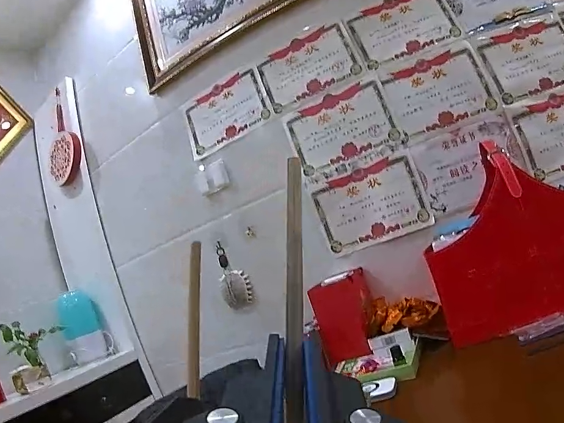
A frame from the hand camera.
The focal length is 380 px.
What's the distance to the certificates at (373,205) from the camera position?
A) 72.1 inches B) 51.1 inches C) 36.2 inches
C
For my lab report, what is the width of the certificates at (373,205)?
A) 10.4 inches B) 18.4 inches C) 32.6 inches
A
